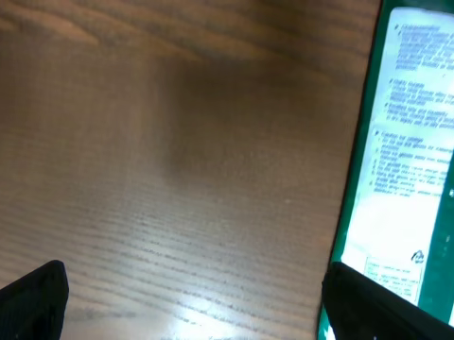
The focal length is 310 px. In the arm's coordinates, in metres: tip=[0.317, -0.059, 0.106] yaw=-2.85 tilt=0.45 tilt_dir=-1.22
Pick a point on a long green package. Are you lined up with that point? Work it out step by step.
Long green package: at (413, 240)
Going straight down, the gripper lands at: (196, 219)
Gap right in the picture ≈ 0.136 m
Gap up in the picture ≈ -0.010 m
Picture right, in the arm's axes = (cos(yaw), sin(yaw)) = (cos(-2.85), sin(-2.85)) = (-0.958, -0.287)
Picture up, in the arm's axes = (-sin(yaw), cos(yaw)) = (0.287, -0.958)
Move = gap right × picture right + gap up × picture up = 0.136 × (-0.958, -0.287) + (-0.010) × (0.287, -0.958) = (-0.133, -0.029) m
New position = tip + move = (0.317, -0.059) + (-0.133, -0.029) = (0.184, -0.088) m
Length of the move = √((-0.133)² + (-0.029)²) = 0.136 m
Lined up (within 0.02 m)? 0.136 ≥ 0.02, so no
